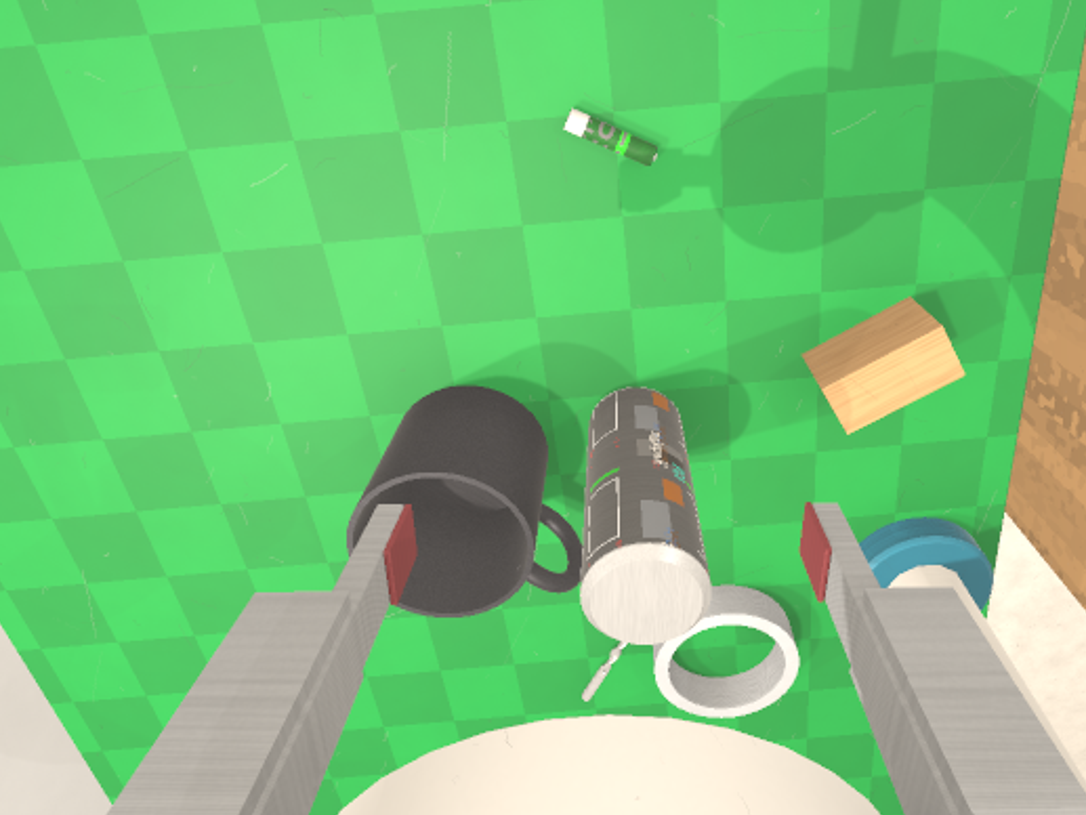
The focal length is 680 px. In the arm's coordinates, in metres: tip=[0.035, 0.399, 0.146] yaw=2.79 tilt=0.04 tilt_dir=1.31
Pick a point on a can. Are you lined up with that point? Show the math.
Can: pixel (641, 524)
Where the gripper would land: (609, 246)
Offset right in the image ≈ 0.013 m
Offset up in the image ≈ -0.079 m
Image right, in the arm's axes = (cos(yaw), sin(yaw)) = (cos(2.79), sin(2.79)) = (-0.939, 0.344)
Image up, in the arm's axes = (-sin(yaw), cos(yaw)) = (-0.344, -0.939)
Move = offset right × image right + offset up × image up = 0.013 × (-0.939, 0.344) + (-0.079) × (-0.344, -0.939) = (0.015, 0.079) m
New position = tip + move = (0.035, 0.399) + (0.015, 0.079) = (0.050, 0.478) m
Distance to move = √(0.015² + 0.079²) = 0.080 m
Lined up (within 0.02 m)? 0.080 ≥ 0.02, so no
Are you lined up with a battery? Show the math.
Battery: pixel (610, 137)
Where the gripper would land: (609, 246)
Offset right in the image ≈ 0.001 m
Offset up in the image ≈ 0.057 m
Image right, in the arm's axes = (cos(yaw), sin(yaw)) = (cos(2.79), sin(2.79)) = (-0.939, 0.344)
Image up, in the arm's axes = (-sin(yaw), cos(yaw)) = (-0.344, -0.939)
Move = offset right × image right + offset up × image up = 0.001 × (-0.939, 0.344) + 0.057 × (-0.344, -0.939) = (-0.021, -0.053) m
New position = tip + move = (0.035, 0.399) + (-0.021, -0.053) = (0.014, 0.346) m
Distance to move = √((-0.021)² + (-0.053)²) = 0.057 m
Lined up (within 0.02 m)? 0.057 ≥ 0.02, so no
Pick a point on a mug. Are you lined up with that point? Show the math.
Mug: pixel (467, 517)
Where the gripper would land: (609, 246)
Offset right in the image ≈ -0.084 m
Offset up in the image ≈ -0.165 m
Image right, in the arm's axes = (cos(yaw), sin(yaw)) = (cos(2.79), sin(2.79)) = (-0.939, 0.344)
Image up, in the arm's axes = (-sin(yaw), cos(yaw)) = (-0.344, -0.939)
Move = offset right × image right + offset up × image up = -0.084 × (-0.939, 0.344) + (-0.165) × (-0.344, -0.939) = (0.136, 0.126) m
New position = tip + move = (0.035, 0.399) + (0.136, 0.126) = (0.171, 0.525) m
Distance to move = √(0.136² + 0.126²) = 0.185 m
Lined up (within 0.02 m)? 0.185 ≥ 0.02, so no
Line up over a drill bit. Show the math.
Drill bit: pixel (601, 673)
Where the gripper would land: (609, 246)
Offset right in the image ≈ -0.005 m
Offset up in the image ≈ -0.300 m
Image right, in the arm's axes = (cos(yaw), sin(yaw)) = (cos(2.79), sin(2.79)) = (-0.939, 0.344)
Image up, in the arm's axes = (-sin(yaw), cos(yaw)) = (-0.344, -0.939)
Move = offset right × image right + offset up × image up = -0.005 × (-0.939, 0.344) + (-0.300) × (-0.344, -0.939) = (0.108, 0.280) m
New position = tip + move = (0.035, 0.399) + (0.108, 0.280) = (0.143, 0.679) m
Distance to move = √(0.108² + 0.280²) = 0.300 m
Lined up to begin with (within 0.02 m)? 0.300 ≥ 0.02, so no
